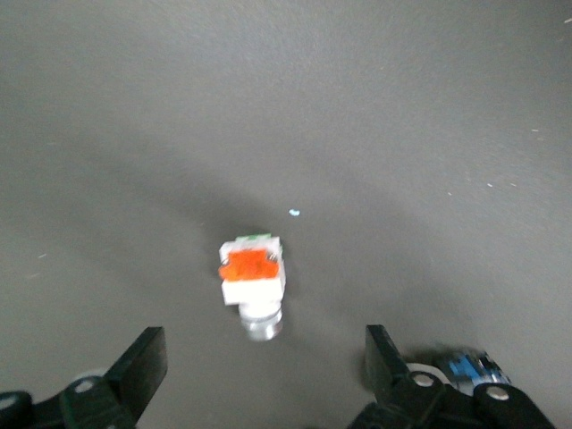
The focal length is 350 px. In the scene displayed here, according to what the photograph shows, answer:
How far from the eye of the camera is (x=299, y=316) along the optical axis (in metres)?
0.26

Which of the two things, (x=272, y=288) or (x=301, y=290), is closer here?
(x=272, y=288)

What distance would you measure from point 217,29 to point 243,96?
0.04 meters

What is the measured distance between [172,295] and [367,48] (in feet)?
0.70

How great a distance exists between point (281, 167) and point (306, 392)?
0.18 metres

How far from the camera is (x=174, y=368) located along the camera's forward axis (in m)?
0.28

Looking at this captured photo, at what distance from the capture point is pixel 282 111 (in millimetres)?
217

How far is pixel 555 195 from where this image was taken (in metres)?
0.22

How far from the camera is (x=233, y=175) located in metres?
0.23

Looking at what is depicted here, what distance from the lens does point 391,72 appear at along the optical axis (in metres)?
0.21

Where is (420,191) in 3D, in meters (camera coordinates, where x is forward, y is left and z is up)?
(0.226, -0.086, 0.017)

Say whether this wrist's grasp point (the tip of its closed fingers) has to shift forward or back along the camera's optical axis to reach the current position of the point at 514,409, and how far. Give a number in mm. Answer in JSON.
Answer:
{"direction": "back", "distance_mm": 74}

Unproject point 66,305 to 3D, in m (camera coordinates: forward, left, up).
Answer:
(0.265, 0.171, -0.067)

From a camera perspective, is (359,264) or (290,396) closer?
(359,264)

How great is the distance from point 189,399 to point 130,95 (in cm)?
23.7

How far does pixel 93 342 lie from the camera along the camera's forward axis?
0.27m

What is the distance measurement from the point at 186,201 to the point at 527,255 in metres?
0.23

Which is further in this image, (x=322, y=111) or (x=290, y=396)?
(x=290, y=396)

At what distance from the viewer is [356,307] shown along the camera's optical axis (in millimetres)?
251

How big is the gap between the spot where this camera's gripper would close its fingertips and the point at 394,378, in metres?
0.07

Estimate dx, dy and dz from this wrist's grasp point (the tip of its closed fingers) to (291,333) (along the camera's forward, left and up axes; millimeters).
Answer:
(96, -13, -25)

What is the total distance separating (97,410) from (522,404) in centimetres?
11.2

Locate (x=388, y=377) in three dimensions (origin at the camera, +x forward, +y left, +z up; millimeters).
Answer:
(116, -34, -54)

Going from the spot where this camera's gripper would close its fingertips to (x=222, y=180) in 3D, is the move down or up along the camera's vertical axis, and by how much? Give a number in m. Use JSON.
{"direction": "up", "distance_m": 0.088}

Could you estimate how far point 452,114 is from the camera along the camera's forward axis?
8.35 inches
